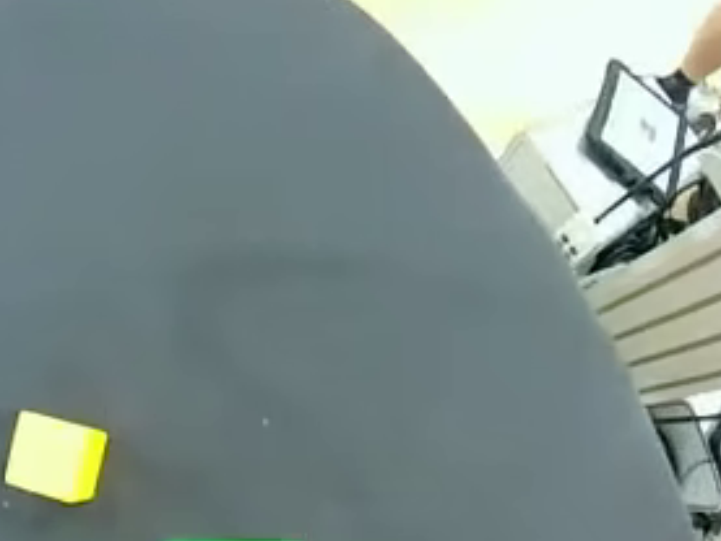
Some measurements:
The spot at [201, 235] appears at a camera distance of 24.5 cm.
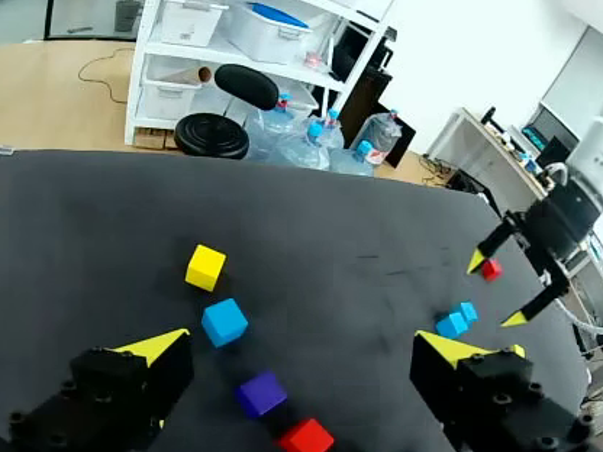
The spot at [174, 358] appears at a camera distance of 8.8 cm.
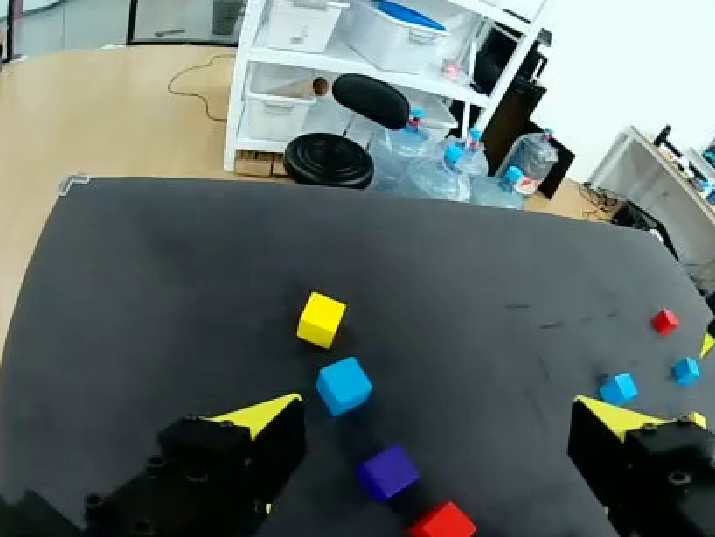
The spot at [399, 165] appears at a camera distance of 133.5 cm.
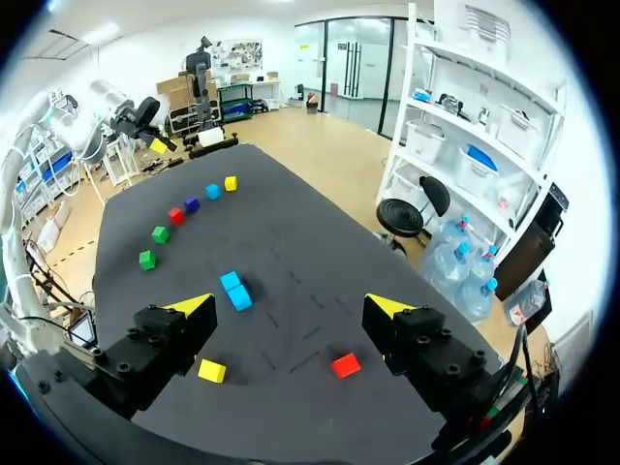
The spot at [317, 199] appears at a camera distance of 56.0 cm.
